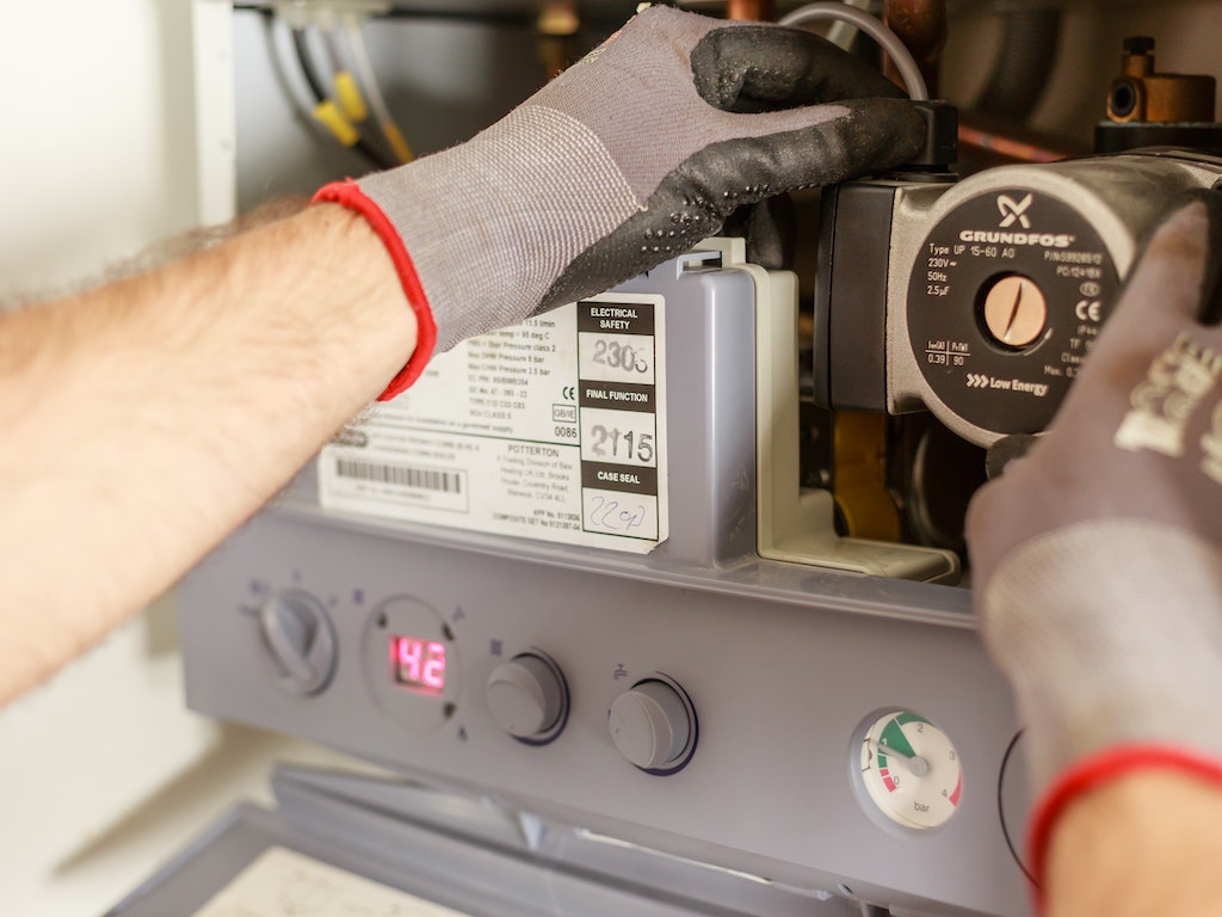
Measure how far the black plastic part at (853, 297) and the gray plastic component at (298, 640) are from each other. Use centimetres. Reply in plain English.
The direct distance between the black plastic part at (853, 297) and the gray plastic component at (298, 640) works out to 29.3 centimeters.

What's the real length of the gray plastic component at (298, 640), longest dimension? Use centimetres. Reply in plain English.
Along its longest axis, the gray plastic component at (298, 640) measures 4.4 centimeters.

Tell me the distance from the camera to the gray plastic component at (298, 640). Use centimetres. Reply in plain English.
The gray plastic component at (298, 640) sits 77.9 centimeters from the camera.

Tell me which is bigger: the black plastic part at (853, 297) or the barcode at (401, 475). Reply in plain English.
Between the black plastic part at (853, 297) and the barcode at (401, 475), the physically larger object is the black plastic part.

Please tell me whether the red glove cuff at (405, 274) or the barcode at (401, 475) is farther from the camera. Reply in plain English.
Between the red glove cuff at (405, 274) and the barcode at (401, 475), the one lying at greater depth is the barcode.

